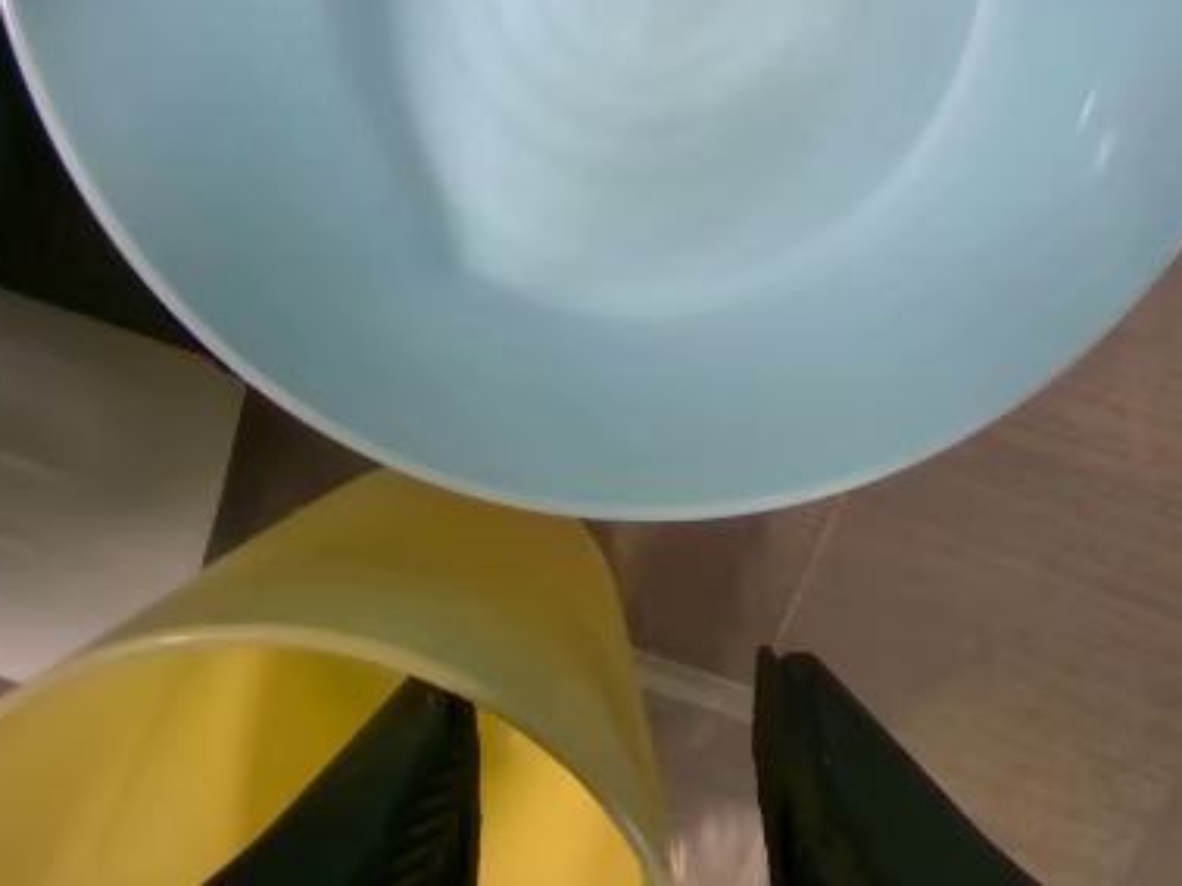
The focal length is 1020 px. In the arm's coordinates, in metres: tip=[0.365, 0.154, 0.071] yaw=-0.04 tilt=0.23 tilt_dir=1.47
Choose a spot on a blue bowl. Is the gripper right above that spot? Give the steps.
Blue bowl: at (656, 107)
Where the gripper would land: (637, 437)
Gap right in the image: about 0.003 m
Gap up in the image: about 0.055 m
Image right, in the arm's axes = (cos(yaw), sin(yaw)) = (cos(-0.04), sin(-0.04)) = (0.999, -0.040)
Image up, in the arm's axes = (-sin(yaw), cos(yaw)) = (0.040, 0.999)
Move = gap right * image right + gap up * image up = 0.003 * (0.999, -0.040) + 0.055 * (0.040, 0.999) = (0.005, 0.055) m
New position = tip + move = (0.365, 0.154) + (0.005, 0.055) = (0.370, 0.209) m
Length of the move = sqrt(0.005^2 + 0.055^2) = 0.055 m
Lined up (within 0.02 m)? 0.055 >= 0.02, so no
